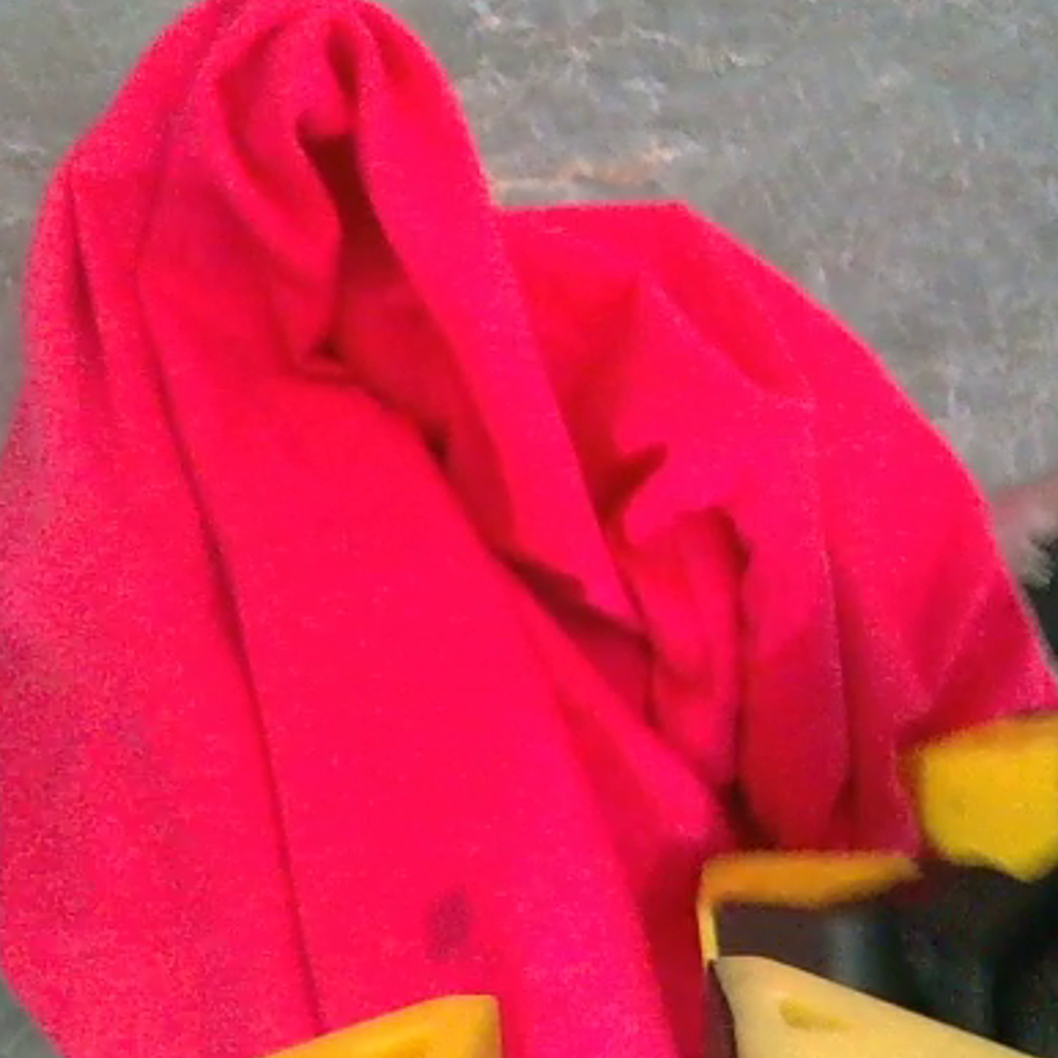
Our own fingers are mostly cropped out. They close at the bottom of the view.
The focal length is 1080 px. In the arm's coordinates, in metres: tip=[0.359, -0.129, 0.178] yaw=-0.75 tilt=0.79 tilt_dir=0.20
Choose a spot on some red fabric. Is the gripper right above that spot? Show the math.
Red fabric: at (445, 563)
Where the gripper would land: (284, 907)
Gap right in the picture ≈ 0.028 m
Gap up in the picture ≈ 0.064 m
Picture right, in the arm's axes = (cos(yaw), sin(yaw)) = (cos(-0.75), sin(-0.75)) = (0.732, -0.682)
Picture up, in the arm's axes = (-sin(yaw), cos(yaw)) = (0.682, 0.732)
Move = gap right · picture right + gap up · picture up = 0.028 · (0.732, -0.682) + 0.064 · (0.682, 0.732) = (0.064, 0.028) m
Target = tip + move = (0.359, -0.129) + (0.064, 0.028) = (0.423, -0.101) m
Length of the move = √(0.064² + 0.028²) = 0.070 m
Lined up (within 0.02 m)? 0.070 ≥ 0.02, so no
